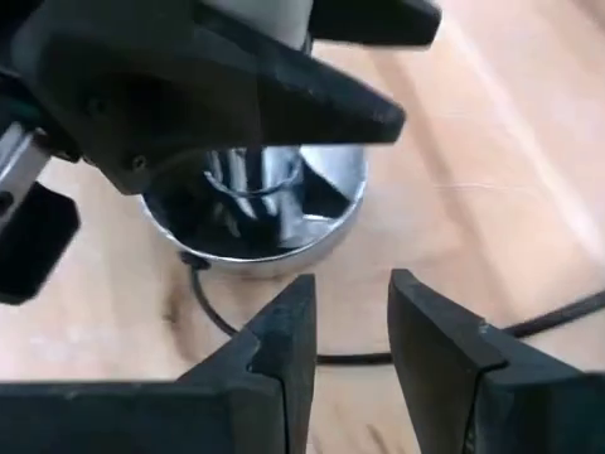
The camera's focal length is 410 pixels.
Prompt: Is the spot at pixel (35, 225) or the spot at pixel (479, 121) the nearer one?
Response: The nearer one is the spot at pixel (35, 225).

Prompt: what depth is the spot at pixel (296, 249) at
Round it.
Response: 6 in or so.

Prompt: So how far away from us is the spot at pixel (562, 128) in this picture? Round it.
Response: It's 7 in away.

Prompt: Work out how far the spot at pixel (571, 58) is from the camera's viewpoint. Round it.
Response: Estimated at 8 in.

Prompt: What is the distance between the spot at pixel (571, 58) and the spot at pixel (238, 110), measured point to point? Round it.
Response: Approximately 7 in.

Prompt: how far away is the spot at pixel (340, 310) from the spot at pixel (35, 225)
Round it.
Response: 4 in or so.

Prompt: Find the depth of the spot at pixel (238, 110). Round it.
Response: Its depth is about 4 in.

